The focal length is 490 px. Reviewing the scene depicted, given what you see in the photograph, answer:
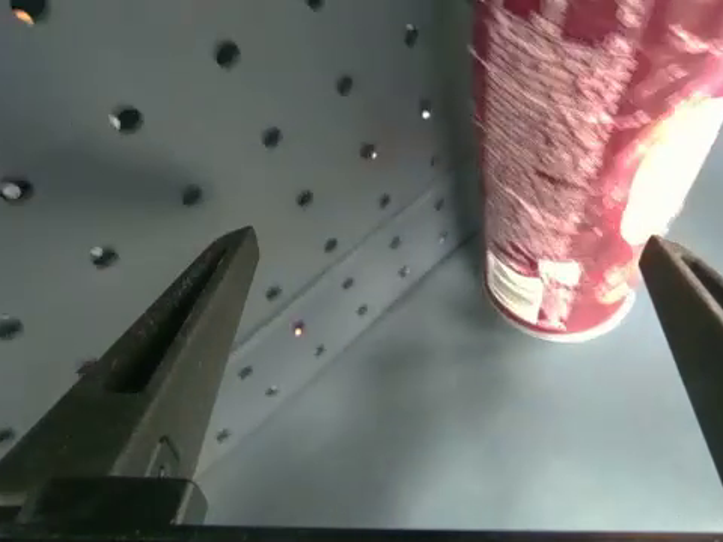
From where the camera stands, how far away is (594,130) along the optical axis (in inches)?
4.89

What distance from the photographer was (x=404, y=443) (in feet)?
0.64

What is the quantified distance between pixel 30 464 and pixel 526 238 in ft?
0.48

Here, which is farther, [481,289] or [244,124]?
[481,289]

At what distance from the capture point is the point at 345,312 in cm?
21.0

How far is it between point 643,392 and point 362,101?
153 millimetres

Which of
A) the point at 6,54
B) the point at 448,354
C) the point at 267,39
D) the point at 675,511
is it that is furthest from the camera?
the point at 448,354

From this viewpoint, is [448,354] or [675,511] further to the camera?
[448,354]

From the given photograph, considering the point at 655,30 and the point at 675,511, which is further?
the point at 675,511

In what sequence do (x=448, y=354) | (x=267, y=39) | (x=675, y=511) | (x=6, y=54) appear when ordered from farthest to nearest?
(x=448, y=354)
(x=675, y=511)
(x=267, y=39)
(x=6, y=54)

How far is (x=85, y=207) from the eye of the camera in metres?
0.11

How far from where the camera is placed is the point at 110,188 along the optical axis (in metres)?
0.11

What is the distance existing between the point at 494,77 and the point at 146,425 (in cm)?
11.6

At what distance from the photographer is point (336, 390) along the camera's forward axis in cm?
21.5

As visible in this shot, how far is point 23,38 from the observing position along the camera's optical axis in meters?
0.09

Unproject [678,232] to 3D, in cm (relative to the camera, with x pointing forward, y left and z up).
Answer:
(21.9, -15.0, 1.8)

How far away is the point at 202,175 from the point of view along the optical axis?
12.7 cm

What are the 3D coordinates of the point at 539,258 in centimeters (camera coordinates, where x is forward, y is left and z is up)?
(17.1, -6.4, 0.5)

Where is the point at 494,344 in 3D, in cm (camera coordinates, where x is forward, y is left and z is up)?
(21.0, -5.8, -3.2)

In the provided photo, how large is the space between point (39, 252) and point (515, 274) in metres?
0.15

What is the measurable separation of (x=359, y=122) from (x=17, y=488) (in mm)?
119

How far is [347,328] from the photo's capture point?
0.22 metres

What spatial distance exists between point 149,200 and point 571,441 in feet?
0.54
